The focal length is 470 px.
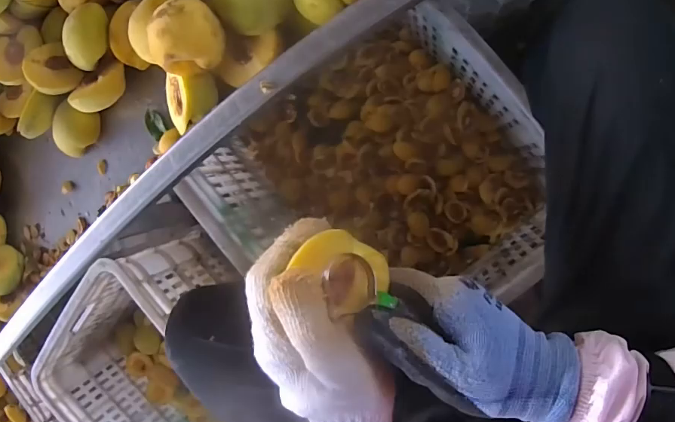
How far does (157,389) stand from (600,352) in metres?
0.815

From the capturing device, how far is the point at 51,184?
424mm

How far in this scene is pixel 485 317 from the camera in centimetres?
23.3

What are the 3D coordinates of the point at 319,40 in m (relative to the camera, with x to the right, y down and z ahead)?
(-0.012, -0.116, 0.300)

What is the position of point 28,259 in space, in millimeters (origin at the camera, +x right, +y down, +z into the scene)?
(-340, 41, 430)

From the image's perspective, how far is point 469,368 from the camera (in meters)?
0.222

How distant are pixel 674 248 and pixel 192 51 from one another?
348mm

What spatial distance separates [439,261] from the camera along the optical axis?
26.03 inches

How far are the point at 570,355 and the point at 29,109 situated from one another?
481 millimetres

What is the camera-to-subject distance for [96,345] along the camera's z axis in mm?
777

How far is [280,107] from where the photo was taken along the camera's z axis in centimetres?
76.0

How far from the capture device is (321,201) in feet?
2.294

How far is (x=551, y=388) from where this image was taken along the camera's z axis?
22.8 centimetres

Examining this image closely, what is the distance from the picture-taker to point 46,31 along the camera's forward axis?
37.2 cm

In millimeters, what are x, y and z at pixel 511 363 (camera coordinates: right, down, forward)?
(93, 79, 227)
